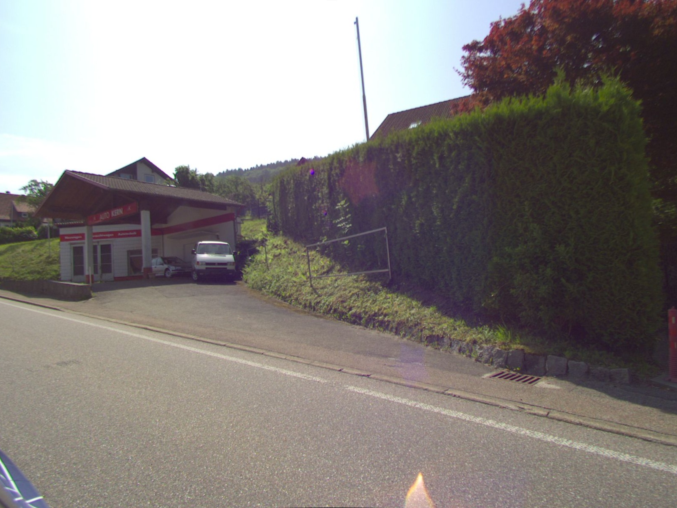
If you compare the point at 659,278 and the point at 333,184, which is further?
the point at 333,184

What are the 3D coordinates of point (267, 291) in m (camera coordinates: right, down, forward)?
(-2.72, 1.39, 16.14)

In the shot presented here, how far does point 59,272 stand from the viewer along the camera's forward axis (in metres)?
31.2

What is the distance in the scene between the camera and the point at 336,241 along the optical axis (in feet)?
43.7

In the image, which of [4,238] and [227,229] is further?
[4,238]

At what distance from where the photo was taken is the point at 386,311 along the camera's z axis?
332 inches

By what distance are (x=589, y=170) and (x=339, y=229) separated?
7890mm

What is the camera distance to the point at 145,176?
2229 inches

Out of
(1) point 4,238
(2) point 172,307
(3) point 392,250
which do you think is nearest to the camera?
(3) point 392,250

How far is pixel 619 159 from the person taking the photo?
529 centimetres

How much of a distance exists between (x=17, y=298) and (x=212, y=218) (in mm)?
11594

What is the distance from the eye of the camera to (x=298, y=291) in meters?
13.5

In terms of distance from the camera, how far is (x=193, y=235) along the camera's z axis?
26732 millimetres

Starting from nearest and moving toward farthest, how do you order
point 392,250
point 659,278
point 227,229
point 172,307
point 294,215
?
point 659,278, point 392,250, point 172,307, point 294,215, point 227,229

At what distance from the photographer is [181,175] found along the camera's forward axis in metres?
43.9

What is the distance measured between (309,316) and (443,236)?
15.4ft

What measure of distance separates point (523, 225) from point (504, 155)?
1.03 m

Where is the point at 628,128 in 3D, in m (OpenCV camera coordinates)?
(3.58, -1.50, 5.25)

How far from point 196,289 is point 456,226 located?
1296cm

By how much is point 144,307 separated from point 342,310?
6.25 meters

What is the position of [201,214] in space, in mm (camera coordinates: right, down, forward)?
(-8993, -2504, 27622)

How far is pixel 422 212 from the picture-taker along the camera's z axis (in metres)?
8.08

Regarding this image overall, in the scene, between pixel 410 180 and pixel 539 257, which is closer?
pixel 539 257
